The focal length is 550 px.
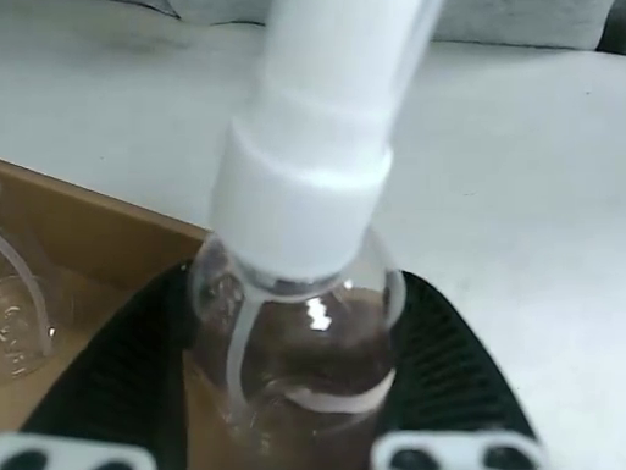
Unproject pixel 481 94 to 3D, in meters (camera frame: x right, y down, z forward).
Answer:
(0.081, -0.067, 0.265)

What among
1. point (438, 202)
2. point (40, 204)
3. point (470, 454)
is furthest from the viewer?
point (438, 202)

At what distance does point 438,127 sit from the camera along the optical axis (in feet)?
0.826

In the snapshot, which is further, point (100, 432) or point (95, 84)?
point (95, 84)

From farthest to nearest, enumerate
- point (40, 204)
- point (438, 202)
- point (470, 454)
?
point (438, 202)
point (40, 204)
point (470, 454)

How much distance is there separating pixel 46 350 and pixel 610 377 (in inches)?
7.23

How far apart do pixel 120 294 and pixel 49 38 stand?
0.578 ft

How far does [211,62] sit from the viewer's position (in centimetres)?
27.8

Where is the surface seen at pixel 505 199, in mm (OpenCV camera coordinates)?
(78, -14, 227)

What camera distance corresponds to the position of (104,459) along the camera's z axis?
73mm

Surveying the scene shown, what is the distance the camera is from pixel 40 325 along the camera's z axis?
0.606 ft

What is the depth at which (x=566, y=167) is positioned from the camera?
23.8 cm

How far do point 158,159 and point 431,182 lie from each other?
11.8 centimetres

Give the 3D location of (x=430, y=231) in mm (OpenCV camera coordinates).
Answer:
(45, -1, 215)

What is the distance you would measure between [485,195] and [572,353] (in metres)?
0.070

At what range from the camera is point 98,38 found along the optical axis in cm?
28.9

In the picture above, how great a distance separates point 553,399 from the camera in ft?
0.581

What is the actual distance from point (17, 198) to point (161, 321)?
3.44 inches

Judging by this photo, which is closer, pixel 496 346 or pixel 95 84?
pixel 496 346

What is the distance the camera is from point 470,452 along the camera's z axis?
3.08 inches

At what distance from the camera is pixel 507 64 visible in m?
0.277

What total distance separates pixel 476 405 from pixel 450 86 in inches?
8.25

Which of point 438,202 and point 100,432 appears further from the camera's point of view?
point 438,202
